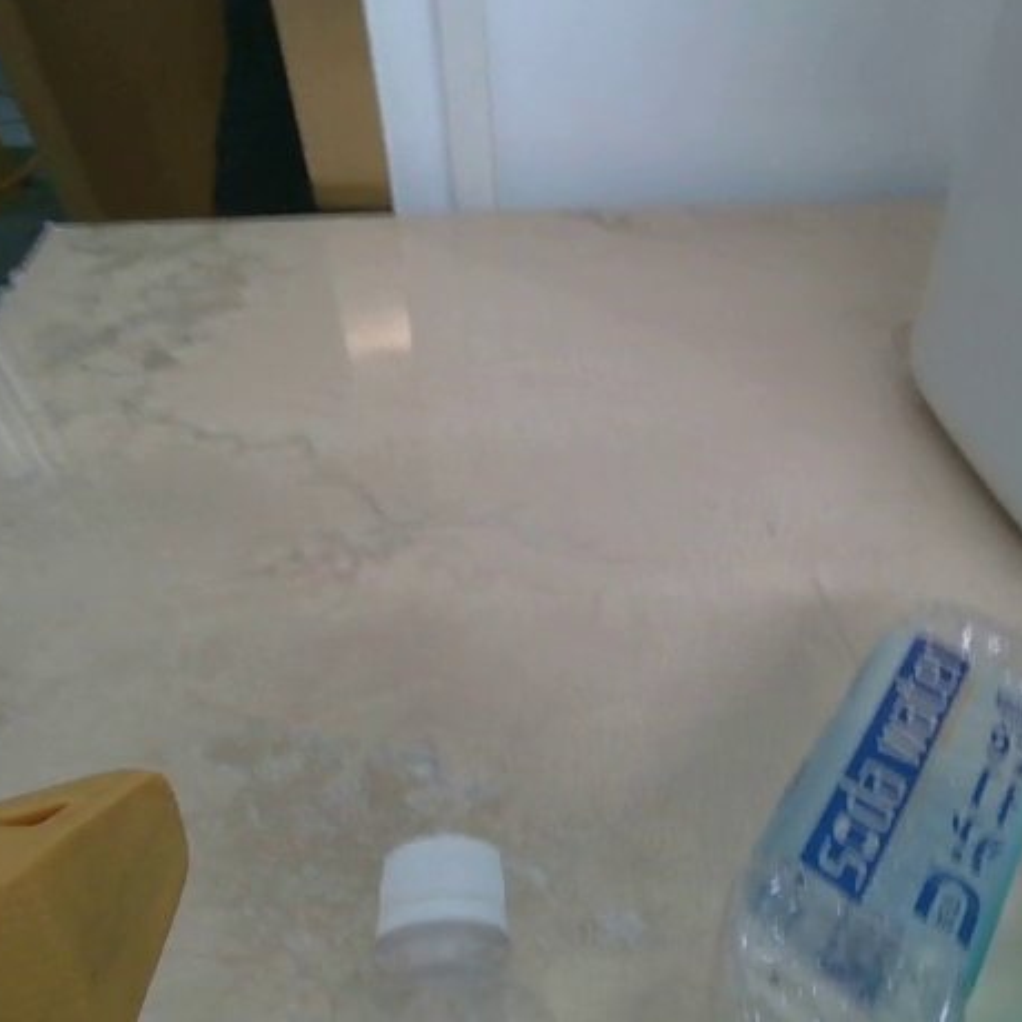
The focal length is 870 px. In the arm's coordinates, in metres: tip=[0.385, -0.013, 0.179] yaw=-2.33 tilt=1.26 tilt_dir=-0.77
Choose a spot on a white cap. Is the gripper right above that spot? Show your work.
White cap: pixel (441, 878)
Spot straight below the gripper: below the image
Gap right in the image: about -0.041 m
Gap up in the image: about 0.055 m
Image right, in the arm's axes = (cos(yaw), sin(yaw)) = (cos(-2.33), sin(-2.33)) = (-0.688, -0.725)
Image up, in the arm's axes = (-sin(yaw), cos(yaw)) = (0.725, -0.688)
Move = gap right * image right + gap up * image up = -0.041 * (-0.688, -0.725) + 0.055 * (0.725, -0.688) = (0.068, -0.008) m
Goal = tip + move = (0.385, -0.013) + (0.068, -0.008) = (0.453, -0.021) m
Length of the move = sqrt(0.068^2 + (-0.008)^2) = 0.068 m
Lined up (within 0.02 m)? 0.068 >= 0.02, so no
